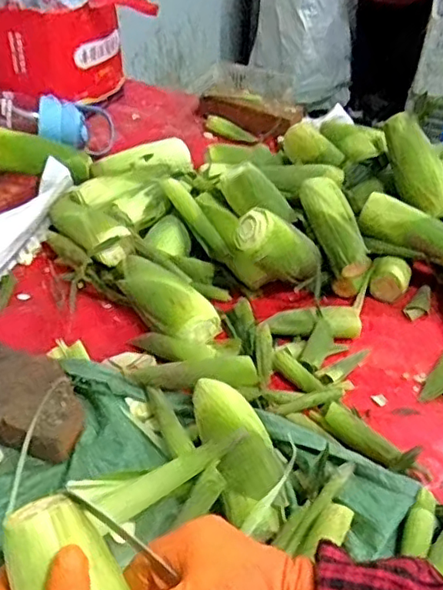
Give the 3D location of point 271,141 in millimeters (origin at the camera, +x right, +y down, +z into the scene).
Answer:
(115, -346, 1398)

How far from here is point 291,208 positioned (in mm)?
1009

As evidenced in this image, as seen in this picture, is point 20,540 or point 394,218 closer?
point 20,540

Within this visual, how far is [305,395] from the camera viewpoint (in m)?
0.76

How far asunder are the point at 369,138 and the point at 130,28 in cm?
126.3

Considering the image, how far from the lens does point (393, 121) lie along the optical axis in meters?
1.05

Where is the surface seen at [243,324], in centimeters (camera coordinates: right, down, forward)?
(3.3, 4.4, 90.2)

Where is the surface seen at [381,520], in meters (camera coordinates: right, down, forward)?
(0.168, 0.236, 0.613)

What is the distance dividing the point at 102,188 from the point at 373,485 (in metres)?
0.66

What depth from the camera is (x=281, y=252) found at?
2.922 feet

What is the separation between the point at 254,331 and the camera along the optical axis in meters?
0.86

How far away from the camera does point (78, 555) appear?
13.64 inches

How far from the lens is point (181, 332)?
82.7 cm

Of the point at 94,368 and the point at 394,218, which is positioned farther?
the point at 394,218

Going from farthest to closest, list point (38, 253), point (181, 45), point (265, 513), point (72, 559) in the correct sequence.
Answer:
point (181, 45) > point (38, 253) > point (265, 513) > point (72, 559)

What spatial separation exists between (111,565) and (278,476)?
29.2 cm

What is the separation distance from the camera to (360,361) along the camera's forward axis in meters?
0.86

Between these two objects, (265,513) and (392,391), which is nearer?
(265,513)

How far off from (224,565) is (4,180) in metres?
0.94

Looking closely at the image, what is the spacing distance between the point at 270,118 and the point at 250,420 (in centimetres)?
88.9

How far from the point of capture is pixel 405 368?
870mm

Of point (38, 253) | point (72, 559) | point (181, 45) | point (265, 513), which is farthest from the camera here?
point (181, 45)

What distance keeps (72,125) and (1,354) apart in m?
0.60
